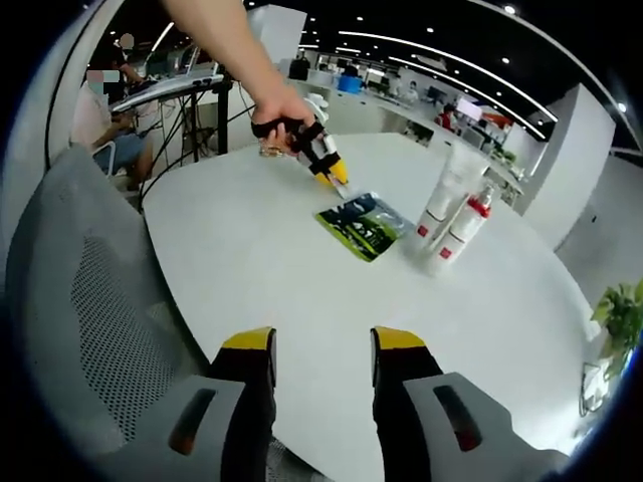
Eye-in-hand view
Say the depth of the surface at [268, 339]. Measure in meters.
The camera is 0.090 m from the surface at [268, 339].

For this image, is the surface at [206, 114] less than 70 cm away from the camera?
No

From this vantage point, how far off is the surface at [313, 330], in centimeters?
Depth: 20.7 cm.

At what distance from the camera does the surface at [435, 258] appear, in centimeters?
I'd estimate 27.4 cm.

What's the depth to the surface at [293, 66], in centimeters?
Roughly 271.7 cm from the viewpoint.

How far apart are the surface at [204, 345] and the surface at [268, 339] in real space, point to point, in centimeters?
My estimate is 13.1 cm.

